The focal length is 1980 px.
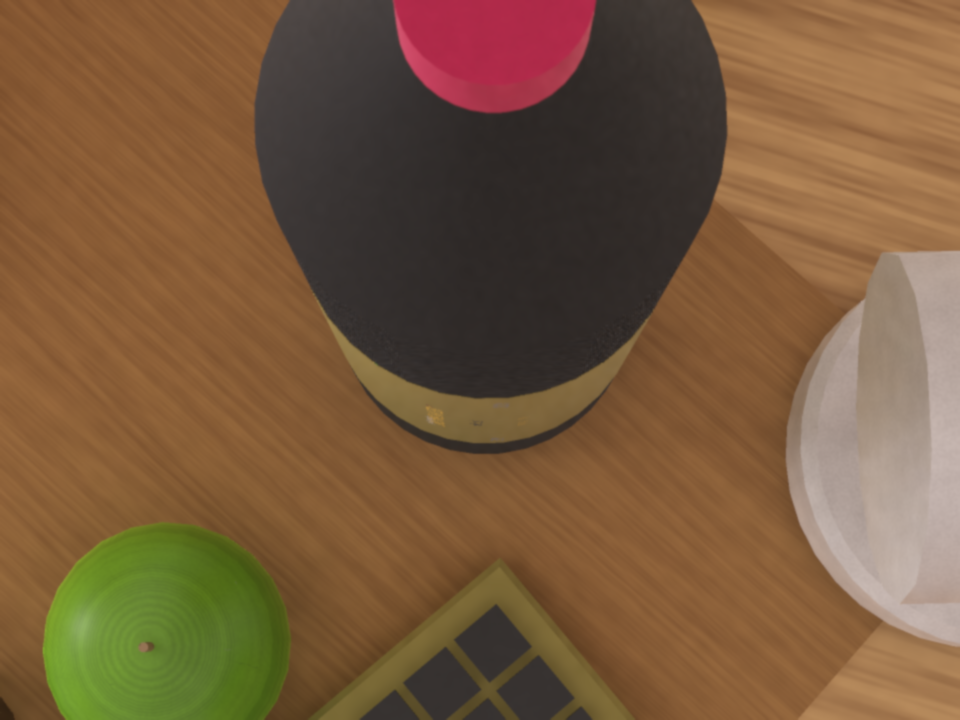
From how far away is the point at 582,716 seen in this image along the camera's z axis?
567 millimetres

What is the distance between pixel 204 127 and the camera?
606 mm

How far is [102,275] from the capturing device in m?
0.600

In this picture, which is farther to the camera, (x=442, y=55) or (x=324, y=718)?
(x=324, y=718)

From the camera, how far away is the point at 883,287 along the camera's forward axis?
493mm

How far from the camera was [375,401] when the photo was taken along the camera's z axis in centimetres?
57.7

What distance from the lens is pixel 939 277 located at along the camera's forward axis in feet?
1.525

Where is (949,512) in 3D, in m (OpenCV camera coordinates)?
(0.106, 0.035, 0.449)

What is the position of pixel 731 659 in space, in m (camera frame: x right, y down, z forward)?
(0.074, 0.088, 0.586)

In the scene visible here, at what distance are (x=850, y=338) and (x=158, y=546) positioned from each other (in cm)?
20.2

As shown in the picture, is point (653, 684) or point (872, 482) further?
point (653, 684)

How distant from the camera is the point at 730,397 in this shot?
59.6 centimetres

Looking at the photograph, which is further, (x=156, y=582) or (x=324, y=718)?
(x=324, y=718)

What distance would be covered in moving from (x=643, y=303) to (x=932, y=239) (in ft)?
0.825

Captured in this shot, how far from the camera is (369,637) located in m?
0.586

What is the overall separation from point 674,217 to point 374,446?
9.92 inches

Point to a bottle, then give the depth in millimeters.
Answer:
[489,194], 326 millimeters
